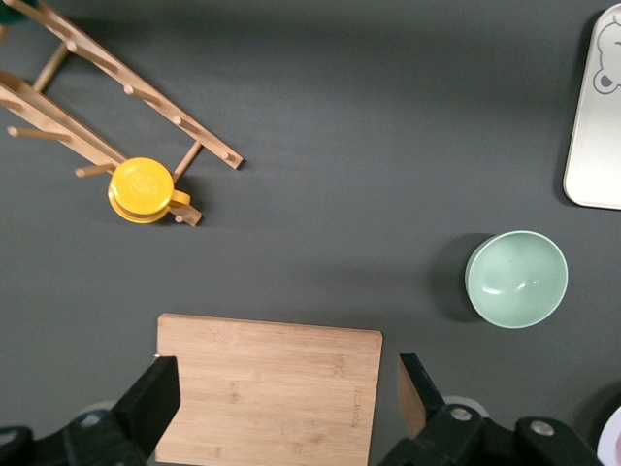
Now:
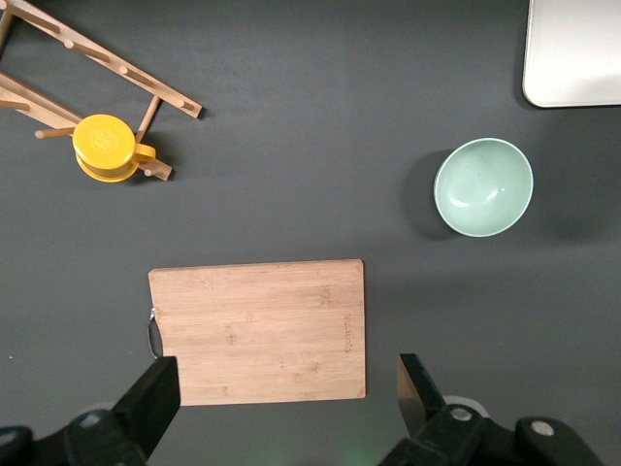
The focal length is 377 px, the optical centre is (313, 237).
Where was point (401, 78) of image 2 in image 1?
[445, 157]
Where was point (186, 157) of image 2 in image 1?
[218, 205]
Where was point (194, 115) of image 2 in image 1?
[234, 165]
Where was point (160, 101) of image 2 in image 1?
[201, 147]
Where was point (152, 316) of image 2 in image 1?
hidden
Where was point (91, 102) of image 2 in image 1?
[132, 138]
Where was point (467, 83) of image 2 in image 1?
[509, 171]
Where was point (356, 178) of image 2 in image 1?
[387, 249]
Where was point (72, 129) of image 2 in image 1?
[111, 167]
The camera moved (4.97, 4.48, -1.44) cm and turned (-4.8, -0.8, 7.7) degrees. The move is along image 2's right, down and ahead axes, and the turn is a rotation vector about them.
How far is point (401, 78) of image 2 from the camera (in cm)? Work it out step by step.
Same point in image 1: (445, 157)
Lens distortion: small
Corrected for the turn = (445, 157) rotated by (4.8, 0.8, -7.7) degrees = (440, 105)
Shift in x = 440 − 401 = 39 px
Pixels from centre = 440 − 313 = 127 px
Depth = (focal length × move right − pixels from centre × move ahead) ÷ shift = (377 × 4.97 − 127 × (-1.44)) ÷ 39 = (1873.69 − (-182.88)) ÷ 39 = 2056.57 ÷ 39 = 52.7 cm
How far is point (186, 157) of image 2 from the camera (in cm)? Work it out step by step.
Same point in image 1: (218, 205)
Lens distortion: small
Corrected for the turn = (218, 205) rotated by (4.8, 0.8, -7.7) degrees = (217, 186)
Shift in x = 217 − 186 = 31 px
Pixels from centre = 217 − 313 = -96 px
Depth = (focal length × move right − pixels from centre × move ahead) ÷ shift = (377 × 4.97 − (-96) × (-1.44)) ÷ 31 = (1873.69 − 138.24) ÷ 31 = 1735.45 ÷ 31 = 56.0 cm
